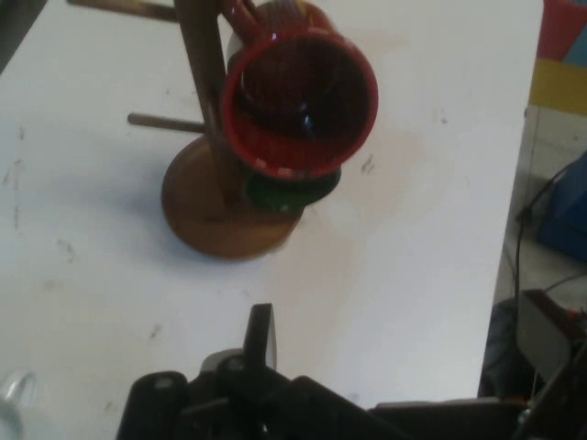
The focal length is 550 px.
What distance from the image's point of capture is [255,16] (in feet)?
1.09

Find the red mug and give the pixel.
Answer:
[298,101]

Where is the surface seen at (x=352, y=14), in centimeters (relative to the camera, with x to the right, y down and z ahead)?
(7.2, -25.5, 69.2)

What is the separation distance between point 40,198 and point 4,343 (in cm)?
15.1

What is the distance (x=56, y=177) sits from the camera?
0.60m

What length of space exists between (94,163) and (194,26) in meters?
0.33

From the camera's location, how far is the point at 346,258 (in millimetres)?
565

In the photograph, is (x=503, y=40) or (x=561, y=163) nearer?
(x=503, y=40)

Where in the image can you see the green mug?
[284,192]

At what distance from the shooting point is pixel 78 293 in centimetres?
54.6

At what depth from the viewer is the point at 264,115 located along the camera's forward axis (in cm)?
41.3

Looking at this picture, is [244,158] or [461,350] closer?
[244,158]

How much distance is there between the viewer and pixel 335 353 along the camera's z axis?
1.727 ft

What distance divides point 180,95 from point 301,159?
1.014ft

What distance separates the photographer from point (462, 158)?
0.61 m

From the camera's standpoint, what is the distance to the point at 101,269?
1.825 ft

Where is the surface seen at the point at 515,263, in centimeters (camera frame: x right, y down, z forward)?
(45.1, 9.1, 113.9)

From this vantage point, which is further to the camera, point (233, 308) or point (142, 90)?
point (142, 90)

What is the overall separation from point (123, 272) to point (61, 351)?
0.297 feet
